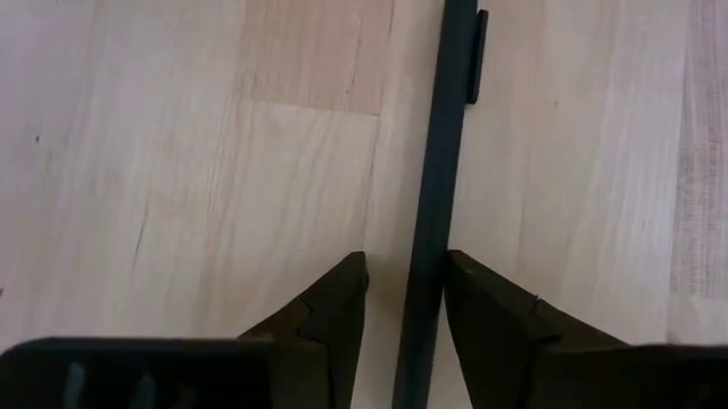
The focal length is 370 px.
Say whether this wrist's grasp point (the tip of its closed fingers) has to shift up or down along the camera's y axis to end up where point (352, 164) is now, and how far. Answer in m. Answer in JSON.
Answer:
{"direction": "up", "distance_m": 0.031}

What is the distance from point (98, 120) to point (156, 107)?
0.055ft

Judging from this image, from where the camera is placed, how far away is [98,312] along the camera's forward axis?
0.325 ft

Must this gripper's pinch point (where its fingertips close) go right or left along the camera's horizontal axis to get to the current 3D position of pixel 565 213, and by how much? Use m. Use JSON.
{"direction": "right", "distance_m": 0.044}

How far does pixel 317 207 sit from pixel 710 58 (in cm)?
11.6

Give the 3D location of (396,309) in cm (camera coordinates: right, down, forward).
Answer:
(0.8, 2.7, 9.8)

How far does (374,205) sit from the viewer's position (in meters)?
0.100

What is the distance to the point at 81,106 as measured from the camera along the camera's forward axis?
10.2 centimetres

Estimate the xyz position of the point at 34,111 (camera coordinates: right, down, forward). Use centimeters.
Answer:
(-9.3, -2.7, 10.2)

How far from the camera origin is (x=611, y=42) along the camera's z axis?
0.102 m

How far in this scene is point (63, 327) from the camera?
0.099 metres

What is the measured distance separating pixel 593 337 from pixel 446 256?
44mm

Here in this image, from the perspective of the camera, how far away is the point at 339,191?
3.95 inches

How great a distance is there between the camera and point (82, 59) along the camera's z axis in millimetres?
103

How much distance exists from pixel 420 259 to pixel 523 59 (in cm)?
6.2

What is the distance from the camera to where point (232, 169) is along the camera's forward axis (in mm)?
101

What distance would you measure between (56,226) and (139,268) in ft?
0.086

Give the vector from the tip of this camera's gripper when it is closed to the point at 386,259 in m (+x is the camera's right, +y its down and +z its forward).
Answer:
(-0.005, -0.005, -0.011)

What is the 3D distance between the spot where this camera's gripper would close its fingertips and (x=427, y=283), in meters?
0.015

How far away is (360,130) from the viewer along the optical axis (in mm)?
101

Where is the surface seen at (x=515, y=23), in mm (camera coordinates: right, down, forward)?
(42, -52, 102)

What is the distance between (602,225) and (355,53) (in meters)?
0.082
